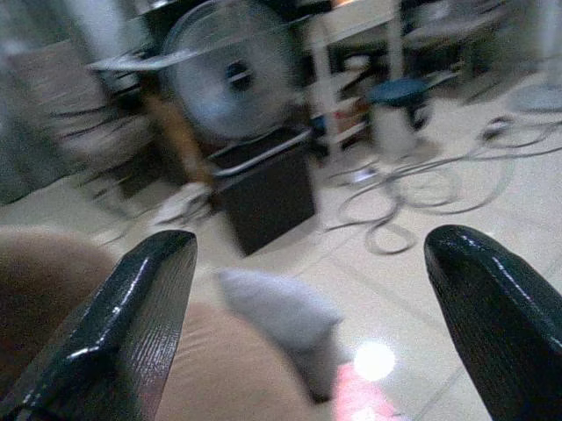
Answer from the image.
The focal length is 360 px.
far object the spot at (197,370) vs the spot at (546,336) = The spot at (197,370)
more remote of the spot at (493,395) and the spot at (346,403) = The spot at (346,403)
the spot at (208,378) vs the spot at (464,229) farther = The spot at (208,378)
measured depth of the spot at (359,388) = 0.494 metres
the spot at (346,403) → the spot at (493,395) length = 0.446 metres
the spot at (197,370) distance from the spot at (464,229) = 0.534 metres
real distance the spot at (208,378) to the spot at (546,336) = 0.541 metres
